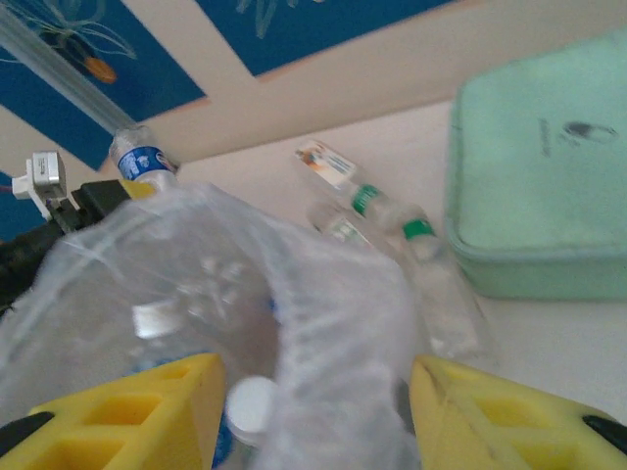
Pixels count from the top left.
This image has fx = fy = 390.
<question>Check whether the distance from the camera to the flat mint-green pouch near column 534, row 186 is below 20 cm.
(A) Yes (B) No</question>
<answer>B</answer>
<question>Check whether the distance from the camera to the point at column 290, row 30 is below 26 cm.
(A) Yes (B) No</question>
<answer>B</answer>
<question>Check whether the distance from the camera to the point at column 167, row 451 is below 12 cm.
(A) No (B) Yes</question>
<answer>B</answer>
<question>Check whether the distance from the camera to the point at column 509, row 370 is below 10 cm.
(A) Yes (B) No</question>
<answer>B</answer>
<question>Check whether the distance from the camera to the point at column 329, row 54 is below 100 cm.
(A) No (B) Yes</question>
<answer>B</answer>
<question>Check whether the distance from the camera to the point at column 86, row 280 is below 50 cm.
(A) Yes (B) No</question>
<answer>A</answer>
